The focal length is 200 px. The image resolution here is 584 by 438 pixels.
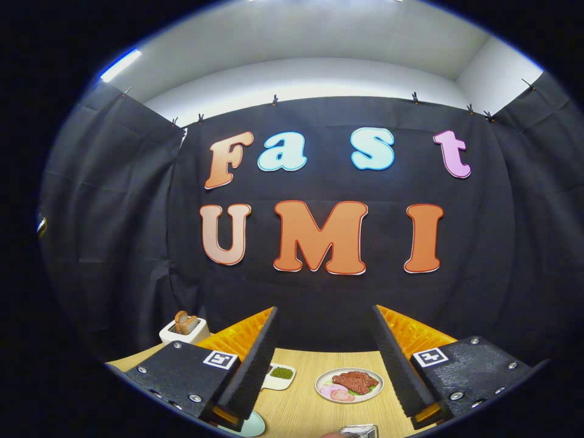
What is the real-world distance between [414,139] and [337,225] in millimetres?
543

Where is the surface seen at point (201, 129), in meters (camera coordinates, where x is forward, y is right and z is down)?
(1.040, -0.592, -0.638)

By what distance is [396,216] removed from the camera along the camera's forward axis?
0.654 m

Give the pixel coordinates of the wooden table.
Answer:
(297, 408)

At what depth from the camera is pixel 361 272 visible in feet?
2.195

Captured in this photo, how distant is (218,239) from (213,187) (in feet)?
0.958

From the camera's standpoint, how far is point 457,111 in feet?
1.958

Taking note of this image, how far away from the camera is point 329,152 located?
0.771m

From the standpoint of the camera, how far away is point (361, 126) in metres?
0.742

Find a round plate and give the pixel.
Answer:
(349, 385)

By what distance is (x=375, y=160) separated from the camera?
0.711 m

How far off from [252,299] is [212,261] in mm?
284

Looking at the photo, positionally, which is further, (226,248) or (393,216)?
(226,248)

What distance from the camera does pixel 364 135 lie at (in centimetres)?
73.9

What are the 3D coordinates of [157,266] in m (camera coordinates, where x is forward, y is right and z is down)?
(0.879, -0.754, 0.276)

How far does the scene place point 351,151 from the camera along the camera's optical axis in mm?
743

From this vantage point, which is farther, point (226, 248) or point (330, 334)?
point (226, 248)

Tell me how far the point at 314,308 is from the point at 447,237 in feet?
2.012

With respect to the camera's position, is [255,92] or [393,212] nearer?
[393,212]
